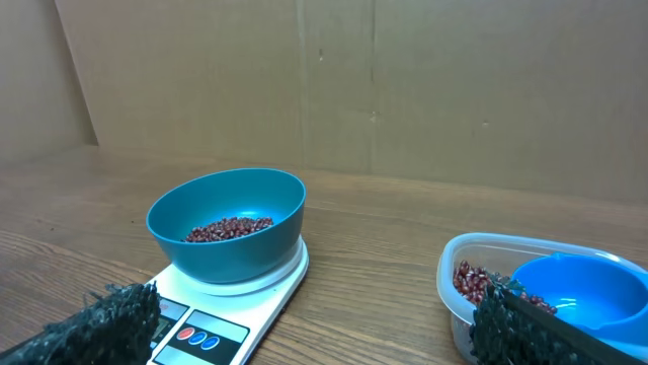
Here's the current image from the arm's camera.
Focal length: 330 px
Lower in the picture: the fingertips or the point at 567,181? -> the fingertips
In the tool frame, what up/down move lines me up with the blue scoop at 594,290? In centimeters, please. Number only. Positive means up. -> -12.7
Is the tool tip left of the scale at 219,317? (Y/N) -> N
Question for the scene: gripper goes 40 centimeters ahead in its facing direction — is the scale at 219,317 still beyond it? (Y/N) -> N
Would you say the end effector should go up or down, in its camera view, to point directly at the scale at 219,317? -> down
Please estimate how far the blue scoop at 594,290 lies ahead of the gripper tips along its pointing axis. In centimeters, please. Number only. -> 14.2
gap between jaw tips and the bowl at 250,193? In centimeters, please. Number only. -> 35.3
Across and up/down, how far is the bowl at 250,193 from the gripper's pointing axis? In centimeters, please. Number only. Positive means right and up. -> [-9.6, -12.4]
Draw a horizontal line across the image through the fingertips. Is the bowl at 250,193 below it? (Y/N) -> N
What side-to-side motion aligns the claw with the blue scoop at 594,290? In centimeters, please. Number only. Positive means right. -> +23.0
